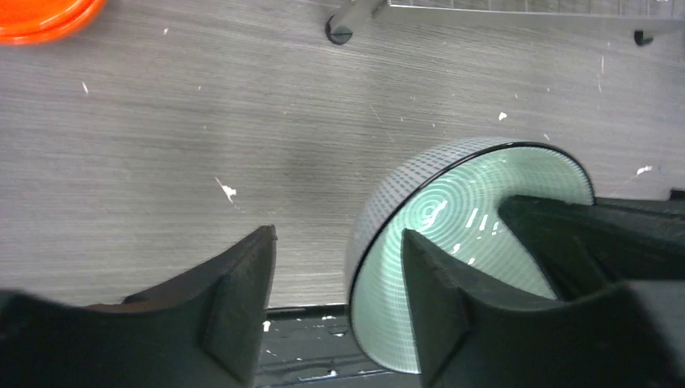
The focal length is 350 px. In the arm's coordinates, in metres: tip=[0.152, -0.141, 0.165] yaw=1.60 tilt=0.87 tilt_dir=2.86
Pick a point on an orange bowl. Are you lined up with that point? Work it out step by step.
Orange bowl: at (36, 20)
Going straight down, the gripper lands at: (336, 238)
Error right in the image ≈ -0.137 m
Error up in the image ≈ 0.110 m
Image right, in the arm's axes = (cos(yaw), sin(yaw)) = (cos(1.60), sin(1.60)) = (-0.029, 1.000)
Image up, in the arm's axes = (-sin(yaw), cos(yaw)) = (-1.000, -0.029)
Move = error right × image right + error up × image up = -0.137 × (-0.029, 1.000) + 0.110 × (-1.000, -0.029) = (-0.106, -0.140) m
Goal = tip + move = (0.152, -0.141) + (-0.106, -0.140) = (0.046, -0.281) m
Length of the move = √((-0.106)² + (-0.140)²) = 0.176 m
Lined up (within 0.02 m)? 0.176 ≥ 0.02, so no
